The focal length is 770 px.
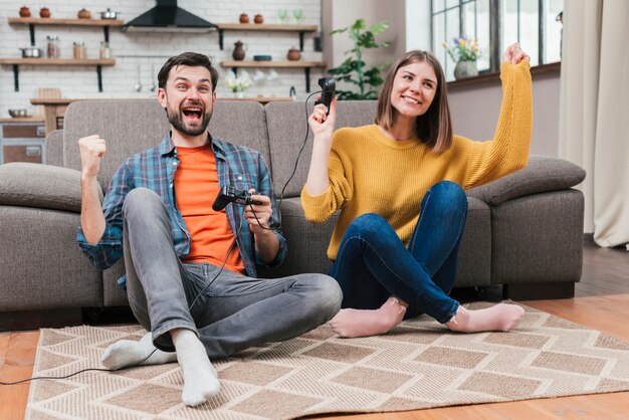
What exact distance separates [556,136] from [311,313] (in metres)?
3.28

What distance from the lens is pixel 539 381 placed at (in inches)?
67.8

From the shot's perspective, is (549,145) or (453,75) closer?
(549,145)

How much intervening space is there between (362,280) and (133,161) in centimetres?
73

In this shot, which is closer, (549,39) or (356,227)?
(356,227)

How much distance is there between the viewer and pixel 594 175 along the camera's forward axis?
423 centimetres

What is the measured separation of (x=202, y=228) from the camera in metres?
2.07

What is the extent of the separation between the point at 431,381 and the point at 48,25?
636 centimetres

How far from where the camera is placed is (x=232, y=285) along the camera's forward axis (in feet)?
6.48

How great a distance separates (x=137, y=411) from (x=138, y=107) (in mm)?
1614

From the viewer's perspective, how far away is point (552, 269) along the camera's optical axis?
8.82 feet

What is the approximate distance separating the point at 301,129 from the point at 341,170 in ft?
3.07

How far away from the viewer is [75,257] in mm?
2336

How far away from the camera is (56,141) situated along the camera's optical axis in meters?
3.12

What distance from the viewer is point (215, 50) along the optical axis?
7516mm

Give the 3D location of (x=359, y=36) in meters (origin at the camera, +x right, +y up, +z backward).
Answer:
(0.39, 1.51, -6.67)

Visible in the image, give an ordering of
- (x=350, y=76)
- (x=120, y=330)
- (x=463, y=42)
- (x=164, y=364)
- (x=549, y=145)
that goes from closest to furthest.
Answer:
1. (x=164, y=364)
2. (x=120, y=330)
3. (x=549, y=145)
4. (x=463, y=42)
5. (x=350, y=76)

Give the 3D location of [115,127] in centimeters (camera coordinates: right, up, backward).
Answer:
(-75, 31, -286)

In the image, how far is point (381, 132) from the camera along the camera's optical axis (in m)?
2.25

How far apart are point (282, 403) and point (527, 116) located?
110cm

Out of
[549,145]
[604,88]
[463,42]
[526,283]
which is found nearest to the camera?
[526,283]

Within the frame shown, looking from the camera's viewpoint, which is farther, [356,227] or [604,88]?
[604,88]

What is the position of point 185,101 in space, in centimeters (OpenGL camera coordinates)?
(-36, 30, -212)
